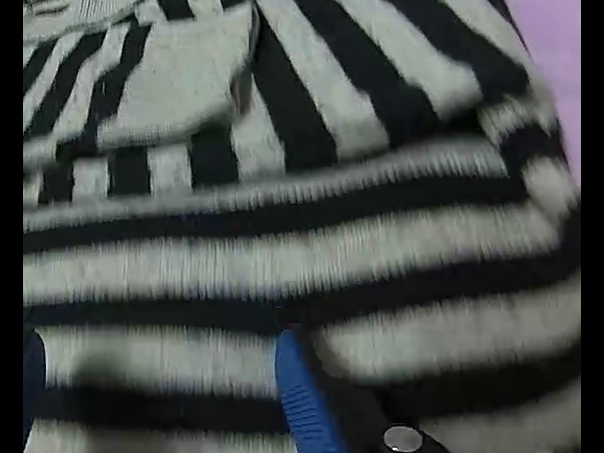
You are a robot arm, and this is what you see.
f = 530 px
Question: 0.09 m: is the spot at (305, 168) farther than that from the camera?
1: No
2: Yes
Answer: 2

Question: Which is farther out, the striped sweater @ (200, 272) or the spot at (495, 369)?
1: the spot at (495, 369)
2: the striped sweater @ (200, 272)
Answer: 2

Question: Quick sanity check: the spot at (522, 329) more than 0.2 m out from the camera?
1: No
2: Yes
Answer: 1

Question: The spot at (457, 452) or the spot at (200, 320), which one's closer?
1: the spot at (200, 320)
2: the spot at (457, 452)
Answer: 2

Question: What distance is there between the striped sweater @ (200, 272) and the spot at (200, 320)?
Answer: 0.014 m.

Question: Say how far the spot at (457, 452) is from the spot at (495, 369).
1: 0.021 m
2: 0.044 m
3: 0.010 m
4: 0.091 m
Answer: 1

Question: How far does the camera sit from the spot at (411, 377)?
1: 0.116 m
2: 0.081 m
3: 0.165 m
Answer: 1

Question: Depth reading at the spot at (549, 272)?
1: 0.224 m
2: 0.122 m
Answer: 2

